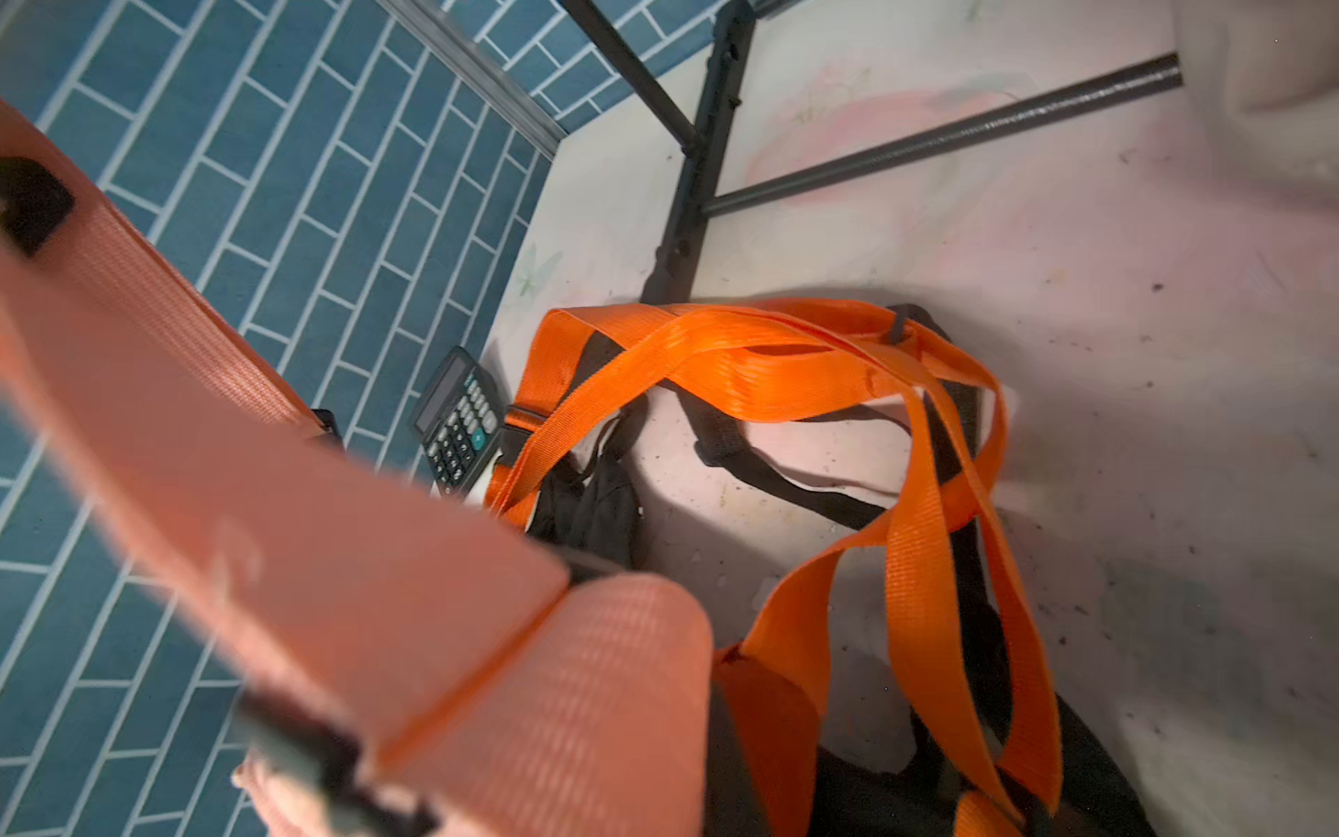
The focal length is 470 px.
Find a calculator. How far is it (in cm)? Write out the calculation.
Location: (457, 420)
Opposite edges: (432, 471), (487, 373)
Span in the image = √((487 - 432)² + (471 - 373)²) = 112 px
Real span ≈ 12.0 cm
Distance from the camera = focal length · real span / span in the image = 470 · 12.0 / 112 = 50.4 cm
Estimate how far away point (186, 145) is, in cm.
44.8
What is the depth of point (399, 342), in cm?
58.8
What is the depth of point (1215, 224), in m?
0.17
